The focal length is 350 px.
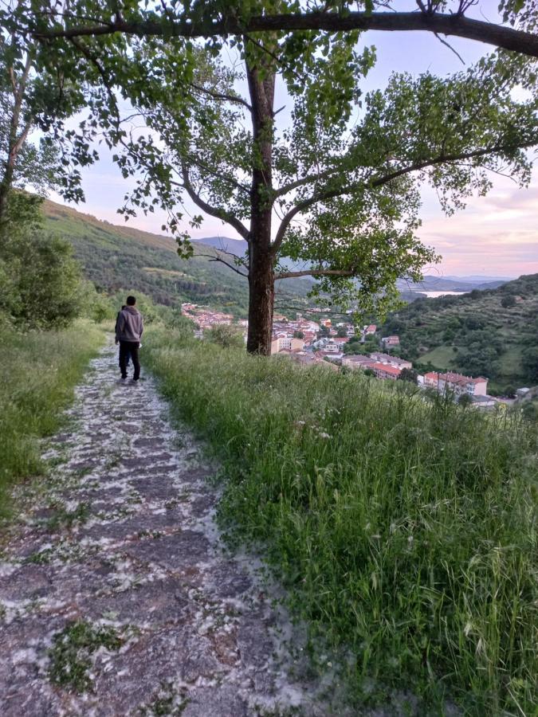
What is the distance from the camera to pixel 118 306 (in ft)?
188

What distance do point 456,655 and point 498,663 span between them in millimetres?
190

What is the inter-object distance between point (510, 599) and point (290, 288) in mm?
13861

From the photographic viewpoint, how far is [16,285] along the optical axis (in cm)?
1839

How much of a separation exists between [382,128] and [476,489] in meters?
9.09

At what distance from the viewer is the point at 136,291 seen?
78.1 m

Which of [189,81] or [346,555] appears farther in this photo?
[189,81]

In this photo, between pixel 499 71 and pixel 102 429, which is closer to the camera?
pixel 102 429

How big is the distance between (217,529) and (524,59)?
36.7 ft

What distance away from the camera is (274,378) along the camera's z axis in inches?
279

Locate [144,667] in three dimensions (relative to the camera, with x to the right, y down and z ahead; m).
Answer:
(-0.69, 1.72, 1.97)

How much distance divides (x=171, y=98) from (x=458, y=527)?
7089 mm

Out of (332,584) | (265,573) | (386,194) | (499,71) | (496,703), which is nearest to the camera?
(496,703)

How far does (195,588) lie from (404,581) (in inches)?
57.6

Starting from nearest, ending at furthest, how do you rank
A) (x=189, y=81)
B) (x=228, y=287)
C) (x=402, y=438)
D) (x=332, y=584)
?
(x=332, y=584) < (x=402, y=438) < (x=189, y=81) < (x=228, y=287)

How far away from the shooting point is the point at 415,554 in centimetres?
225

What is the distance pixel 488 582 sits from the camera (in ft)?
6.61

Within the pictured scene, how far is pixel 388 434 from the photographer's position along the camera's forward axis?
378 centimetres

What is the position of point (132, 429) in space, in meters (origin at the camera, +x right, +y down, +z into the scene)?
(-2.25, 1.18, 5.83)

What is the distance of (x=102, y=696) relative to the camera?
70.6 inches

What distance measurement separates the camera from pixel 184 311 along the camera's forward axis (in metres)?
41.0

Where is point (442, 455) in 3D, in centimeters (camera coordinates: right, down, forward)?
(173, 96, 351)

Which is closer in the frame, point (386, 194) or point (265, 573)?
point (265, 573)
